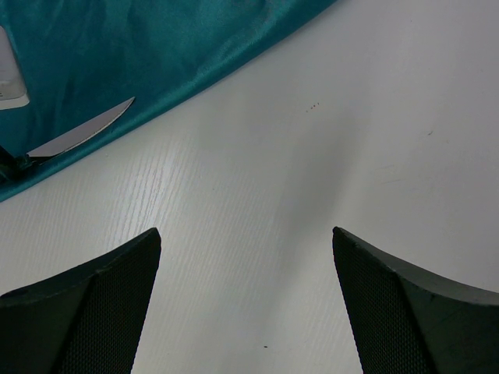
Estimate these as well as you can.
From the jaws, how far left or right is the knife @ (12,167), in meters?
left 0.224 m
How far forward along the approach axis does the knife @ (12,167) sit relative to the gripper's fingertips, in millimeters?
124 mm
